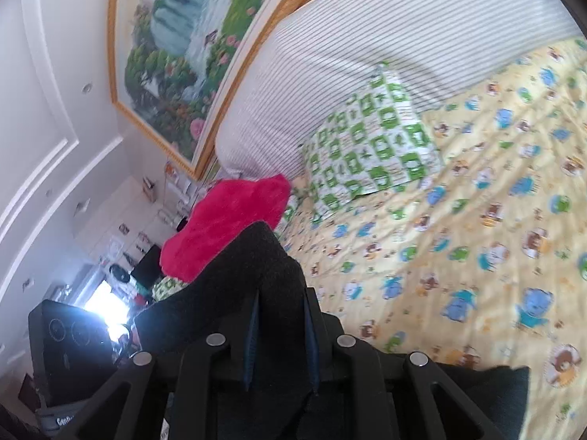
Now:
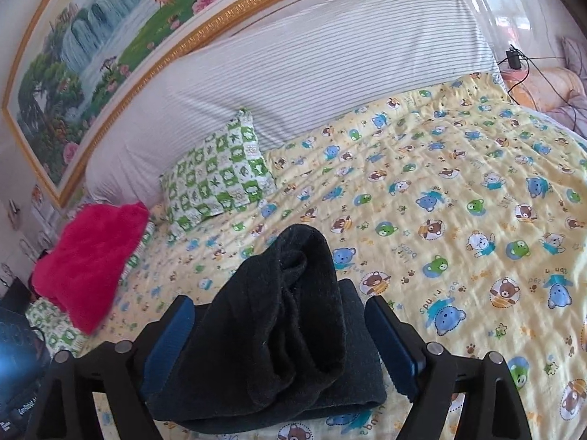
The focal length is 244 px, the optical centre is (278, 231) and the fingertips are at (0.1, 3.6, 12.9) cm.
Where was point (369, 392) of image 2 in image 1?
out of view
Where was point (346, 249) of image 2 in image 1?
[541, 292]
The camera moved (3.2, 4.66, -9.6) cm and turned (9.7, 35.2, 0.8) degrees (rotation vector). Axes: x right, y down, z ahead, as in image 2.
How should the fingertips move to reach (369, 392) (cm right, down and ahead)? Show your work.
Same point in image 1: out of view, so can't triangulate
Depth by eye: about 11.9 cm
Right of the camera: about 5.6 cm
Down from the camera: about 10.0 cm
From the fingertips = (right, down, depth) - fingertips = (5.6, 10.0, 11.9) - (0.1, 3.6, 12.9) = (5.5, 6.4, -1.0) cm
Would closing now pinch that exact spot? no
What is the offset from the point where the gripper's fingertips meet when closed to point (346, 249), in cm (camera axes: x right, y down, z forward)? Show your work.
Same point in image 1: (541, 292)
Lens distortion: too large to triangulate
Depth by eye: about 27.5 cm
Right of the camera: about 7.8 cm
Down from the camera: about 2.1 cm
From the fingertips = (right, down, depth) - fingertips = (7.8, 2.1, 27.5) - (0.1, 3.6, 12.9) = (7.7, -1.5, 14.6) cm
Would closing now pinch that exact spot? no
